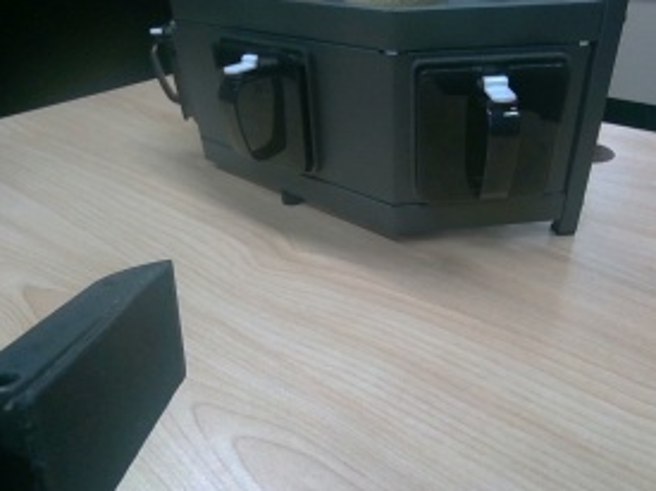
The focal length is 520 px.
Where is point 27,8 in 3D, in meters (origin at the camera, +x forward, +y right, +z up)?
(0.875, -0.477, 0.380)

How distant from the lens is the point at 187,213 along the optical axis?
42.4 cm

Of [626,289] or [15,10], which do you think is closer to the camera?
[626,289]

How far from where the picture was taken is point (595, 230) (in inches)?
13.78

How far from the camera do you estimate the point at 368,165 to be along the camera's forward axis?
0.333m

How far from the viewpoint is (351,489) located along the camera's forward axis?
0.202 meters

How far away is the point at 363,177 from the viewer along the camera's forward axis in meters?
0.343

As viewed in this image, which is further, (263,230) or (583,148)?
(263,230)

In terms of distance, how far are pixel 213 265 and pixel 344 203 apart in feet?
0.322

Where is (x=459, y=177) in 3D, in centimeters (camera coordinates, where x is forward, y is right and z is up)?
(31.7, 8.2, 4.2)

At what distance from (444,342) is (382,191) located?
0.111 meters

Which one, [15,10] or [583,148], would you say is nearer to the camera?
[583,148]

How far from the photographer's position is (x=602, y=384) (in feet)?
0.764

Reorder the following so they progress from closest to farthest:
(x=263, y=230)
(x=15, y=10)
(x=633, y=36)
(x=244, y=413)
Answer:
(x=244, y=413), (x=263, y=230), (x=15, y=10), (x=633, y=36)

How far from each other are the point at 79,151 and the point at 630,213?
1.729 ft

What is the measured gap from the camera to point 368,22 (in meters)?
0.282

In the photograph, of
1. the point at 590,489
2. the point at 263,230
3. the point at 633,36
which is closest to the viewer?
the point at 590,489

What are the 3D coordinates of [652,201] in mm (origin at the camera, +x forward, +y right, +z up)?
(378, 252, 34)

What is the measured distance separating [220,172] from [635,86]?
4.710 ft

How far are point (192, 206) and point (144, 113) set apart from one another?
0.982ft

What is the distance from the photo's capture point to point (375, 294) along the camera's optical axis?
30.8 cm

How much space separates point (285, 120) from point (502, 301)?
191mm

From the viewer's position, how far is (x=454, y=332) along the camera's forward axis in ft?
0.897
